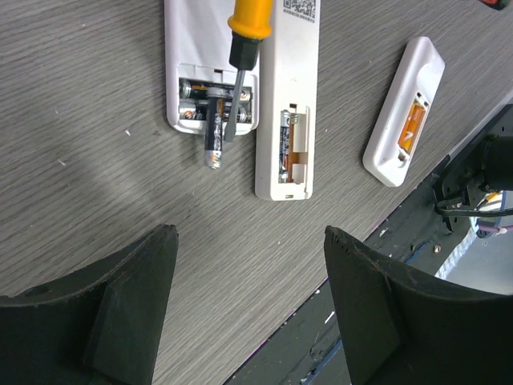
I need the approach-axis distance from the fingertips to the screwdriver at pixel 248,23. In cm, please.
about 5.5 cm
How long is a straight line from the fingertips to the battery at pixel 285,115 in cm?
about 8.4 cm
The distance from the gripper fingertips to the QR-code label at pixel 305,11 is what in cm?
about 14.3 cm
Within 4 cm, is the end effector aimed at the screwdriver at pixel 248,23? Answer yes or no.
no
